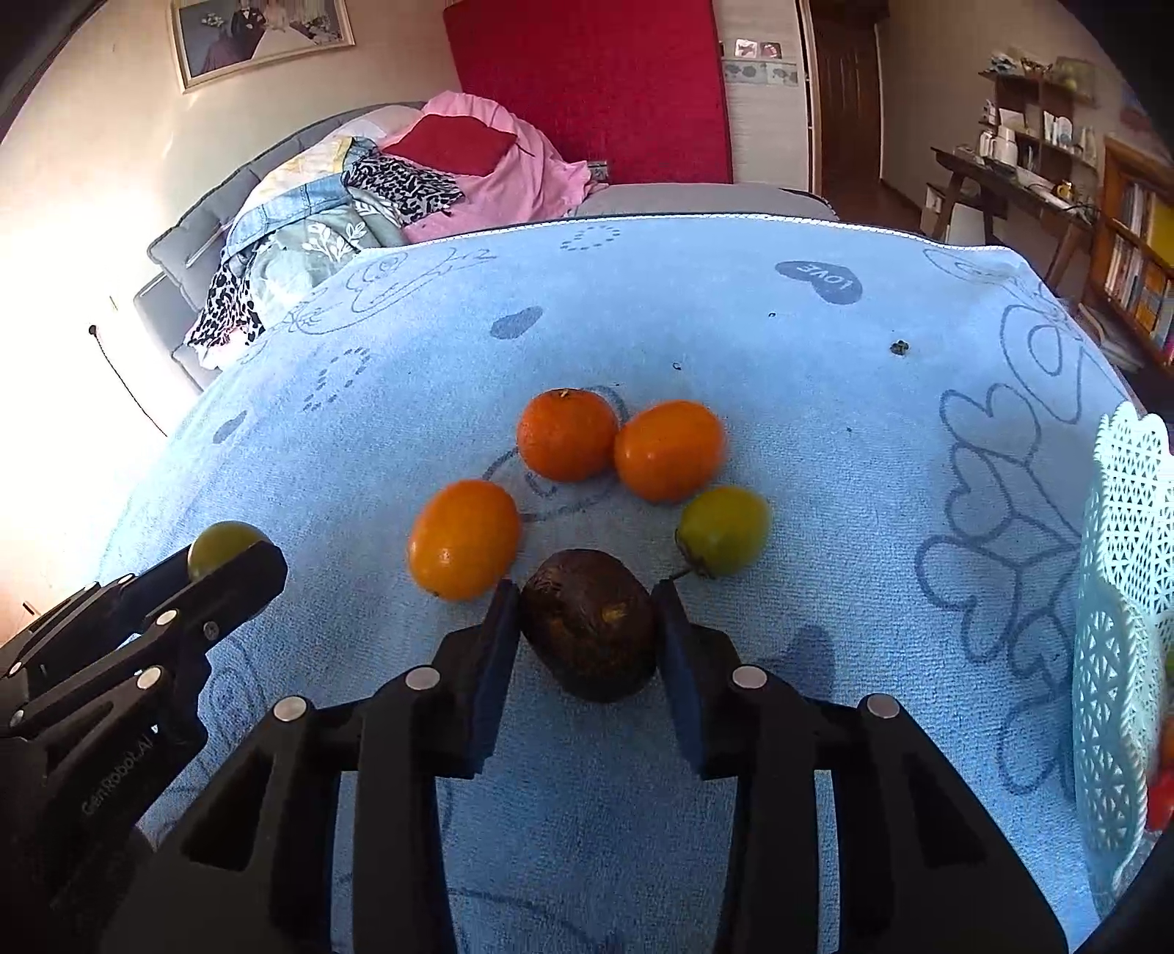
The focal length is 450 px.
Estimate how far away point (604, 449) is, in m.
0.167
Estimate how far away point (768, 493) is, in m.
0.160
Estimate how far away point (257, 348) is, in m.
0.350
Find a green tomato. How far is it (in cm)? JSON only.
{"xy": [723, 528], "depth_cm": 13.0}
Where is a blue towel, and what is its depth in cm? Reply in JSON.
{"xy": [923, 478], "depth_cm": 14.7}
